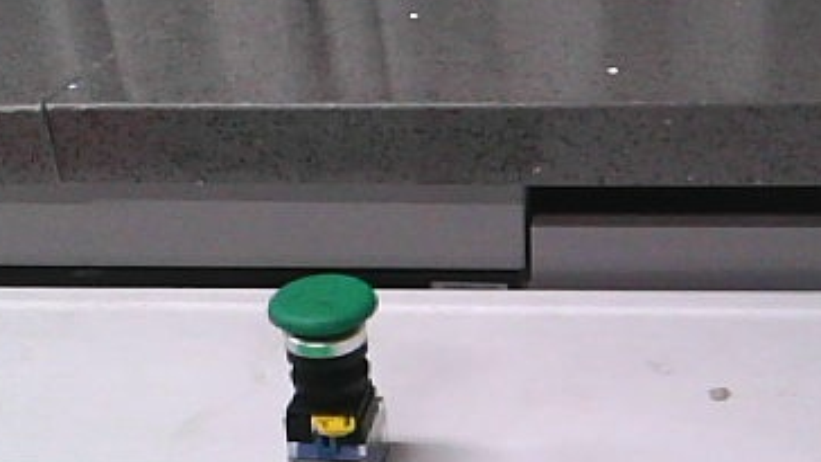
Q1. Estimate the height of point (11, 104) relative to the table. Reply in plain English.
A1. Its height is 9.8 centimetres.

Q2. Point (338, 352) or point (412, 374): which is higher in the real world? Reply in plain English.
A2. Point (338, 352) is higher.

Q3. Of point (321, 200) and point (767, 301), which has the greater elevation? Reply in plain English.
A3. It's point (321, 200).

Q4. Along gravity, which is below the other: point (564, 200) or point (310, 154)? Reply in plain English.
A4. Point (564, 200) is lower.

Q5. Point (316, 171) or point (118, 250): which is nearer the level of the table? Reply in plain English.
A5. Point (118, 250) is lower.

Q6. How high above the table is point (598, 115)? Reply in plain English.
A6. It's 9.2 centimetres up.

